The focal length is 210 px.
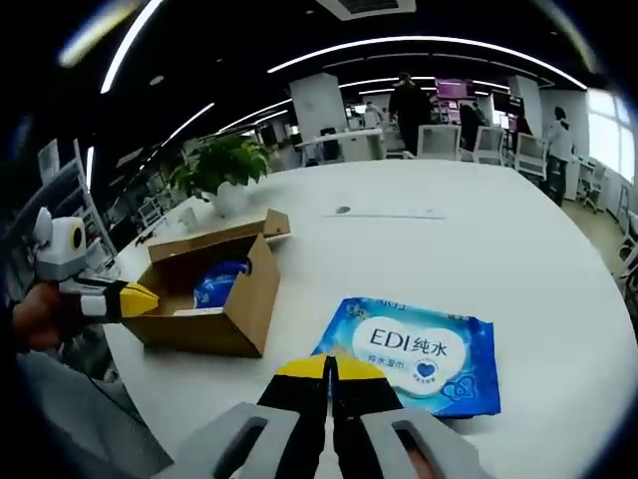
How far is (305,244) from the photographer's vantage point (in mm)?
424

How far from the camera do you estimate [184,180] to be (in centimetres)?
57.0

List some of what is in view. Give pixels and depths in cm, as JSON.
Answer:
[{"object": "box", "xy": [214, 298], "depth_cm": 26.2}, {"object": "white tabletop", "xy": [498, 249], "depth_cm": 28.4}, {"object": "blue wet-wipe pack", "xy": [418, 351], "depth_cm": 16.3}]

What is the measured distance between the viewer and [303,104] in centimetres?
445.1

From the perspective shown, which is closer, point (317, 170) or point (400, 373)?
point (400, 373)

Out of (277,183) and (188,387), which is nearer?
(188,387)

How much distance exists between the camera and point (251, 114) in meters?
4.70

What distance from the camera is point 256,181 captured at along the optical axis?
71.9 centimetres

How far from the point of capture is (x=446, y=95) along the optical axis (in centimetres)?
203.5

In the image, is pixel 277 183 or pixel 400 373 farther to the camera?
pixel 277 183

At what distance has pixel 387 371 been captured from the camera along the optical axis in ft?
0.51

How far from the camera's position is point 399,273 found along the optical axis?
30.1cm

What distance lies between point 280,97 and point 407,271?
6220 mm

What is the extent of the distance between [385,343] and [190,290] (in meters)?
0.39

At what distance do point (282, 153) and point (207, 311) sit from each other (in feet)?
17.41

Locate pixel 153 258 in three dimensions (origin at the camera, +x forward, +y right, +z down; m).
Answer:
(0.343, -0.382, 0.004)

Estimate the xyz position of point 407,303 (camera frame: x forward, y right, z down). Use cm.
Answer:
(25.4, 10.1, 6.0)

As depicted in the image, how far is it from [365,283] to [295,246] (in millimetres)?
184
